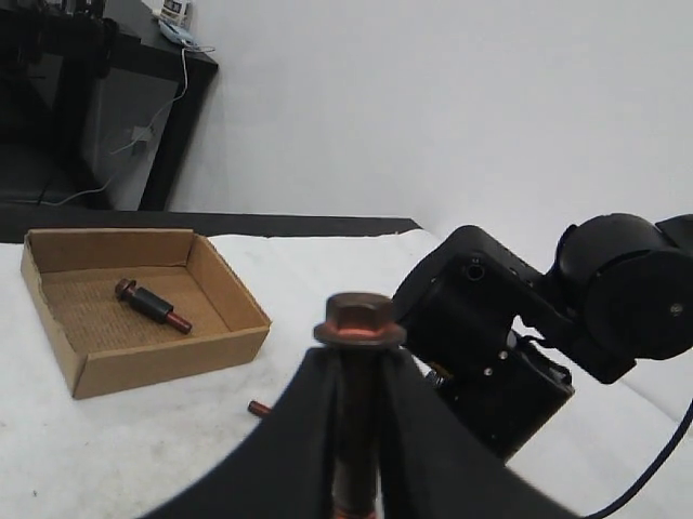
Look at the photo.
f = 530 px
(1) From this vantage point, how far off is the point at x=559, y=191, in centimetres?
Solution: About 78.4 cm.
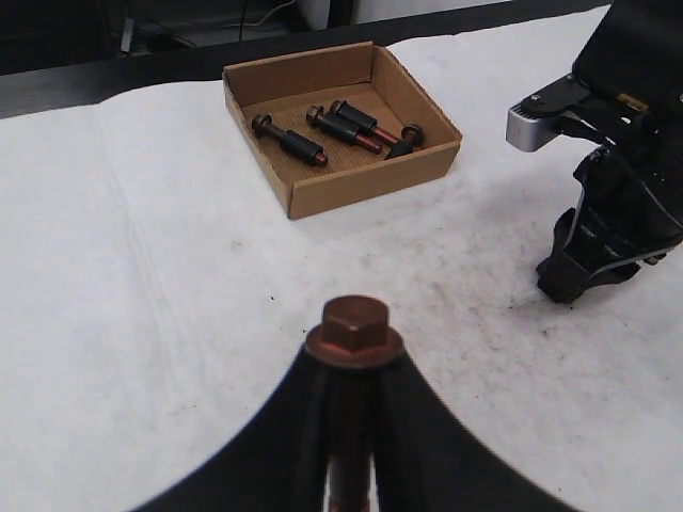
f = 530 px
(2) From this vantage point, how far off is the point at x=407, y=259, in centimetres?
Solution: About 39.9 cm.
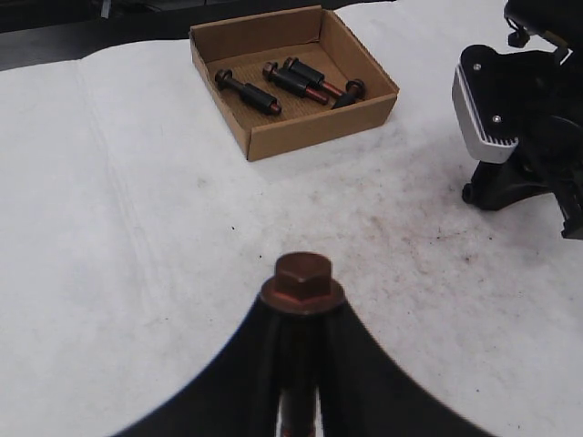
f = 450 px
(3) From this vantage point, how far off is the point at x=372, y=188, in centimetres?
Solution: About 40.3 cm.
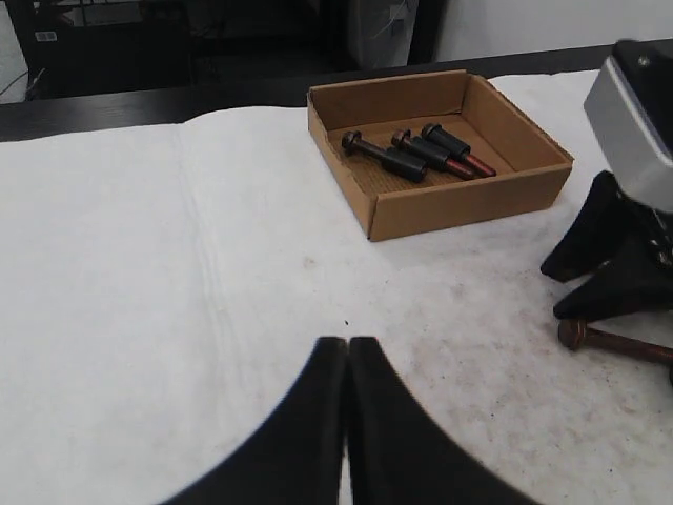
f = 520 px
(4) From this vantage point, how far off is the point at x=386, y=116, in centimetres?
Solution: About 46.7 cm.
